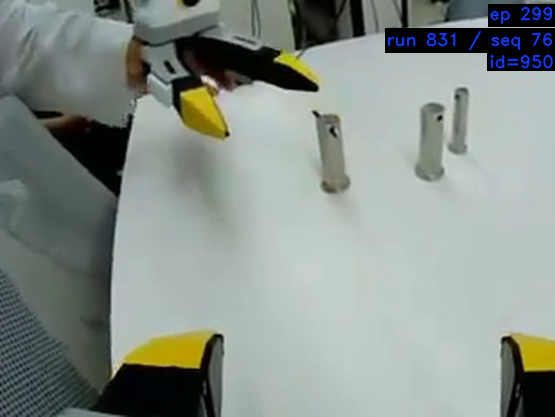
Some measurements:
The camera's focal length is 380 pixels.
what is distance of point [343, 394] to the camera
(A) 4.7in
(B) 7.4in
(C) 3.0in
(B)
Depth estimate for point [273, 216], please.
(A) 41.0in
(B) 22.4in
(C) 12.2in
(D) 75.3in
(C)
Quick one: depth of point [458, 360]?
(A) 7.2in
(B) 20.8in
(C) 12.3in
(A)
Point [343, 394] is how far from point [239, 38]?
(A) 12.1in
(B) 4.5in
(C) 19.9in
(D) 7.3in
(A)
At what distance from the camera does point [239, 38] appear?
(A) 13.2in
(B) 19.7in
(A)
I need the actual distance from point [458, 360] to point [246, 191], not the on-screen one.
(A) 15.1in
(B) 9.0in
(B)
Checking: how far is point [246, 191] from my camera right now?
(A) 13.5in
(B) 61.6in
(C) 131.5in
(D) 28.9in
(A)
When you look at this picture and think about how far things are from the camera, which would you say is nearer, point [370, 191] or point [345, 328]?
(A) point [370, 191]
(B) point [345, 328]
(B)
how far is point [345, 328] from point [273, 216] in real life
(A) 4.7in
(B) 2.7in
(A)
